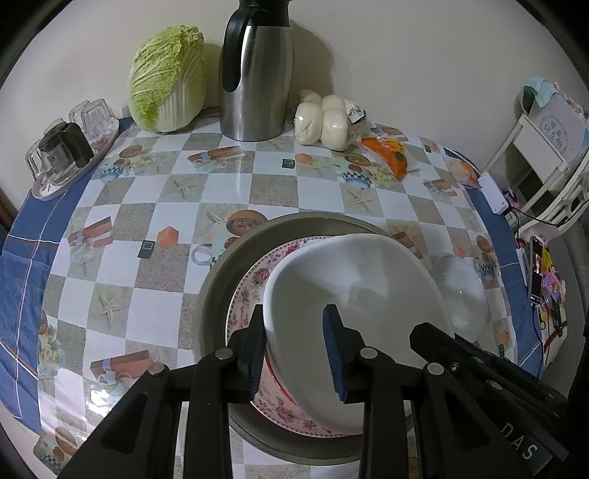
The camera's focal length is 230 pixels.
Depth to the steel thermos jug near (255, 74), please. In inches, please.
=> 10.2 in.
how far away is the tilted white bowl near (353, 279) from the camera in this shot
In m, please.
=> 0.140 m.
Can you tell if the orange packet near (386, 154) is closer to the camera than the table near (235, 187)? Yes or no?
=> No.
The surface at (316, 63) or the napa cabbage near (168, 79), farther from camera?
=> The surface at (316, 63).
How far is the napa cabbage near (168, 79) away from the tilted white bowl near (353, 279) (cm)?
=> 38.6 cm.
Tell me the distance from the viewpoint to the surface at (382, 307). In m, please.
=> 0.141 m.
